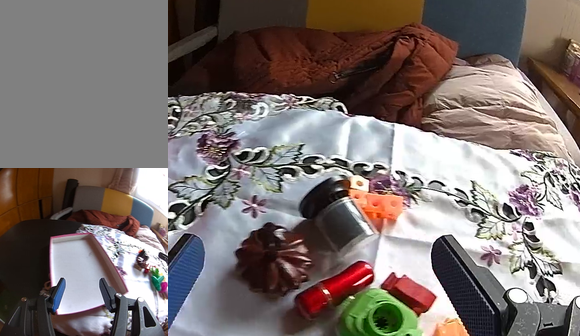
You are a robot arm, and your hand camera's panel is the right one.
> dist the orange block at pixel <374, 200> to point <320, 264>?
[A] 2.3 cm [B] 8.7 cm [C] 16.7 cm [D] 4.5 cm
B
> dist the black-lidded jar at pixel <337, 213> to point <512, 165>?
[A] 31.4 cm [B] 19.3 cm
A
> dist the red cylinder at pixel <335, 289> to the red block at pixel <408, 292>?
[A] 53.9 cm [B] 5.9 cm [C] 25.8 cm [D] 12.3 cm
B
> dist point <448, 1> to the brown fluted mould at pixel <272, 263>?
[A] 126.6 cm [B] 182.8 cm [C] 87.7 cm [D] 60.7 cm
C
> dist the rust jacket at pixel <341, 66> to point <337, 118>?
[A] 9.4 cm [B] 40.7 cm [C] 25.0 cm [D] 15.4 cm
C
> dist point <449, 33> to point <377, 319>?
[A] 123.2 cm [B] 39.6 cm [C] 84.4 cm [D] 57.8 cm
C
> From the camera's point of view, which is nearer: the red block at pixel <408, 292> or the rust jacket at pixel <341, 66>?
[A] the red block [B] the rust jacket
A
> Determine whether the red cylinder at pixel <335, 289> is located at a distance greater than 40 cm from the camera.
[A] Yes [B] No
B
